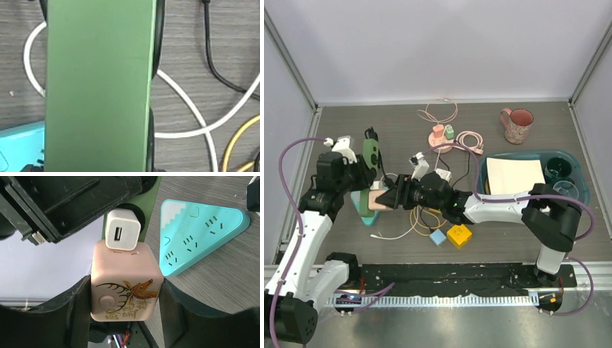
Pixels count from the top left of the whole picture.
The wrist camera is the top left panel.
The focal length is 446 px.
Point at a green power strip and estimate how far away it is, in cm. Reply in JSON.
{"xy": [101, 18], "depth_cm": 11.3}
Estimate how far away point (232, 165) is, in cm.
35.2
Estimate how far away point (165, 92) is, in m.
0.34
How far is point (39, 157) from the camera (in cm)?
27.3
